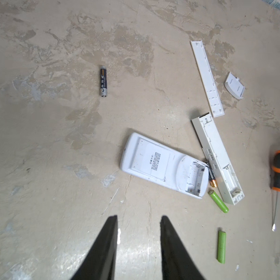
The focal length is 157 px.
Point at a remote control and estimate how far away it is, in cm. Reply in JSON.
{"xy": [148, 159], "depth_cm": 22.9}
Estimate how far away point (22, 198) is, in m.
0.184
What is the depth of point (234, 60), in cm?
35.7
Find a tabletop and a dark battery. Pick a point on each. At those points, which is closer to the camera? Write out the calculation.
Tabletop: at (20, 170), depth ≈ 18.7 cm
Dark battery: at (103, 82), depth ≈ 23.1 cm
Compare the depths: 18.7 < 23.1
Closer: tabletop
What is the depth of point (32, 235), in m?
0.181
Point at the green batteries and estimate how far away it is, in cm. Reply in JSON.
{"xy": [221, 245], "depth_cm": 25.8}
